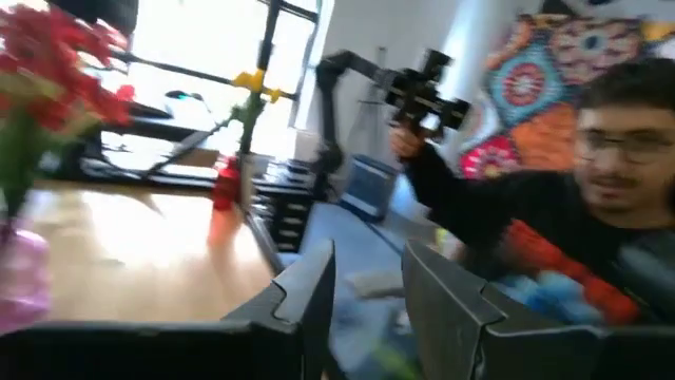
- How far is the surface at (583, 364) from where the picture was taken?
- 3.8 centimetres
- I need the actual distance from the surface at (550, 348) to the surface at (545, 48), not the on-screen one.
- 195.9 centimetres
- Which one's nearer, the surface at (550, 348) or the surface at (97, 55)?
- The surface at (550, 348)
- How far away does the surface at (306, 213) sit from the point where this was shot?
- 102.4 centimetres
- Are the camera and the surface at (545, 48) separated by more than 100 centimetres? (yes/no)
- Yes
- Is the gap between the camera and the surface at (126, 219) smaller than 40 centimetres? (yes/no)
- No
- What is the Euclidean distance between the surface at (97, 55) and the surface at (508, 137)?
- 178.9 centimetres
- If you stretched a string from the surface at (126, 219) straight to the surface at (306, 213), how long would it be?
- 48.8 centimetres
